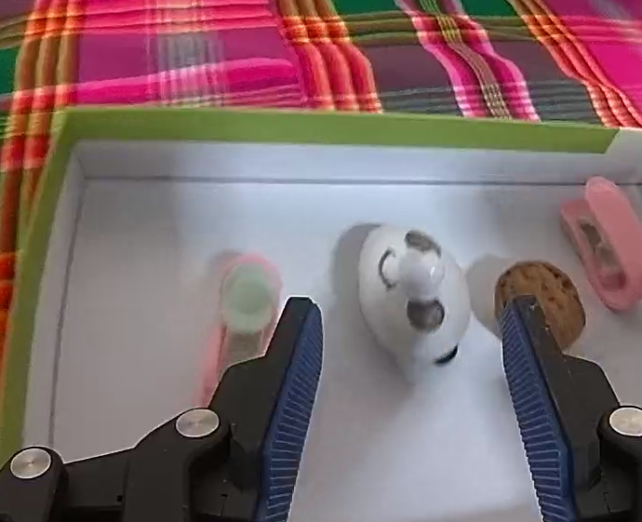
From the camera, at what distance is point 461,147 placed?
0.651 feet

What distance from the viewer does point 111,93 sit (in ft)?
0.727

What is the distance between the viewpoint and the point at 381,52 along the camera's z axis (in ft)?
0.840

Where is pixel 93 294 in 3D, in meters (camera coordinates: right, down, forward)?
(-0.074, 0.013, 0.175)

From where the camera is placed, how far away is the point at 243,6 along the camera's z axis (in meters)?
0.266

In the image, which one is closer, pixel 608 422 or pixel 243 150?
pixel 608 422

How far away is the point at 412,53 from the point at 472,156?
0.084 m

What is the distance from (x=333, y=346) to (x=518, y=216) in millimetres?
91

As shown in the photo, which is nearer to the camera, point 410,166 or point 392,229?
point 392,229

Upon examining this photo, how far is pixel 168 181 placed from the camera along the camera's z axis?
0.658 feet

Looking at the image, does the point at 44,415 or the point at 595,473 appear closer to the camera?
the point at 595,473

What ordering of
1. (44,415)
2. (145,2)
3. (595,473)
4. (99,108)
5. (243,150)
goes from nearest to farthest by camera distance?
(595,473)
(44,415)
(99,108)
(243,150)
(145,2)

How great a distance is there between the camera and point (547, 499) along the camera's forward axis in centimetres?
7.9

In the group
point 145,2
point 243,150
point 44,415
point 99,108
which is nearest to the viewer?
point 44,415

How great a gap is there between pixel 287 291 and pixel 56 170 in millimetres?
83

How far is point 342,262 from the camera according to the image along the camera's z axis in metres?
0.193

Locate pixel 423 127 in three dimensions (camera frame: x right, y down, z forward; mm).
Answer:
(35, -45, 188)

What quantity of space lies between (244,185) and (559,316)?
0.117 metres

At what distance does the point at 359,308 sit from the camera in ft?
0.605

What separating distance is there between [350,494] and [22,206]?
14.6cm

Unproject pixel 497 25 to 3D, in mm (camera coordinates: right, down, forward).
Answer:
(97, -130, 288)

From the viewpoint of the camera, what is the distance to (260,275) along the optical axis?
0.163 metres

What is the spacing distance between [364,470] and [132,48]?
0.198 meters
